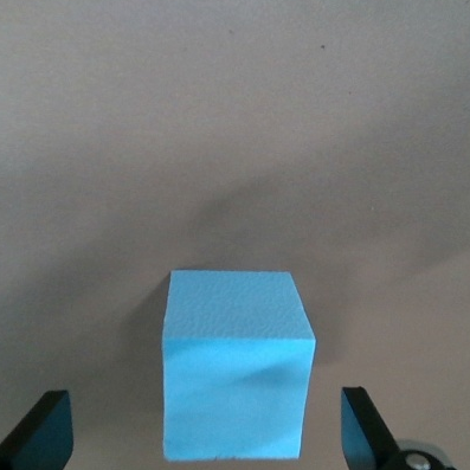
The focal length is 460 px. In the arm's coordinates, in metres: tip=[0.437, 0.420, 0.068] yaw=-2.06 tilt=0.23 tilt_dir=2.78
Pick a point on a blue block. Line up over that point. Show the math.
Blue block: pixel (235, 365)
Spot straight below the gripper: (207, 388)
Gap right in the picture ≈ 0.010 m
Gap up in the picture ≈ 0.010 m
Picture right, in the arm's axes = (cos(yaw), sin(yaw)) = (cos(-2.06), sin(-2.06)) = (-0.470, -0.883)
Picture up, in the arm's axes = (-sin(yaw), cos(yaw)) = (0.883, -0.470)
Move = gap right × picture right + gap up × picture up = 0.010 × (-0.470, -0.883) + 0.010 × (0.883, -0.470) = (0.004, -0.014) m
Target = tip + move = (0.437, 0.420) + (0.004, -0.014) = (0.441, 0.406) m
Length of the move = √(0.004² + (-0.014)²) = 0.015 m
Lined up before moving (within 0.02 m)? 0.015 < 0.02, so yes
